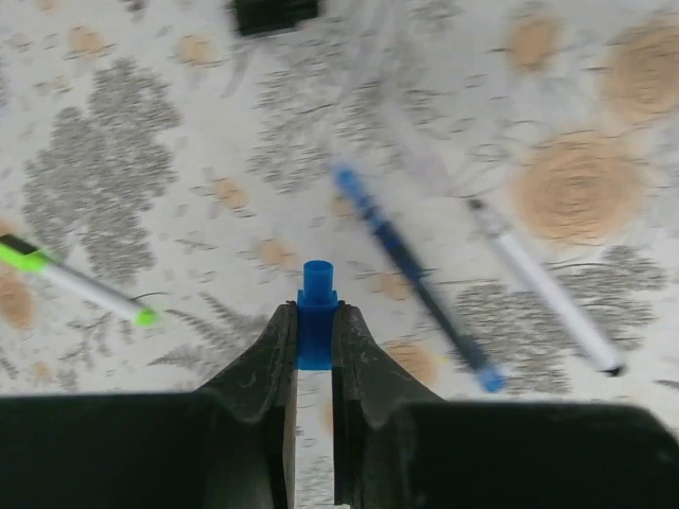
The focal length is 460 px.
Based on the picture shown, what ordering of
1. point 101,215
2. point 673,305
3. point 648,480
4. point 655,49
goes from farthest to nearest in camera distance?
point 101,215 → point 673,305 → point 655,49 → point 648,480

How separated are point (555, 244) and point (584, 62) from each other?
0.063 meters

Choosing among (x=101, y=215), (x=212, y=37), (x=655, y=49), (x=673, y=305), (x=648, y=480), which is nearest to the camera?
(x=648, y=480)

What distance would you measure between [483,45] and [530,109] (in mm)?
28

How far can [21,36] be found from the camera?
217 mm

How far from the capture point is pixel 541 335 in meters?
0.186

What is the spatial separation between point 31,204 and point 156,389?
12.9 cm

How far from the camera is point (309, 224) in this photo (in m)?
0.203

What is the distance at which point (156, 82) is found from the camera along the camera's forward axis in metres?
0.203

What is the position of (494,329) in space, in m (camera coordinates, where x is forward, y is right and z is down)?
(0.192, 0.065, 0.031)

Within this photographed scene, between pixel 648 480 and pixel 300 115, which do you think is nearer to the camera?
pixel 648 480

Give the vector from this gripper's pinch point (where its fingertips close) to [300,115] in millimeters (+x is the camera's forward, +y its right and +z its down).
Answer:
(38, -10, -78)

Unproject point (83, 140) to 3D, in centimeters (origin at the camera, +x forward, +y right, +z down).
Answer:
(22.6, -13.0, -5.8)

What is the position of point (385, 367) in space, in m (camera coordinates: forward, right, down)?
(0.090, 0.009, 0.022)

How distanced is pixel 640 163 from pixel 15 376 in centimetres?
38.7

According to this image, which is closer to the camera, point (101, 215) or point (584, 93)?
point (584, 93)

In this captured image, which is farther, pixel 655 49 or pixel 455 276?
pixel 455 276

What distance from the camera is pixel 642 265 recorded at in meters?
0.166

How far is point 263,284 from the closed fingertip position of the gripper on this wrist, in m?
0.079

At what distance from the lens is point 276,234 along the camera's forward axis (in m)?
0.210

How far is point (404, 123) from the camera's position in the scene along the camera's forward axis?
17.6cm

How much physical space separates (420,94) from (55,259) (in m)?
0.225

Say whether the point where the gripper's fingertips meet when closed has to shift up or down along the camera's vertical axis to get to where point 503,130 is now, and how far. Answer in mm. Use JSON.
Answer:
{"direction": "up", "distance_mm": 65}

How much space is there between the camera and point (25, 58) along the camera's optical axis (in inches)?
8.70

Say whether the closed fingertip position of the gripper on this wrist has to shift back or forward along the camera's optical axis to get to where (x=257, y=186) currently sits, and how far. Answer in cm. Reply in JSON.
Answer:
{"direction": "forward", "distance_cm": 5.5}

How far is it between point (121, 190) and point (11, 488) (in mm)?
225

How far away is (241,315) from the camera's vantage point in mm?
232
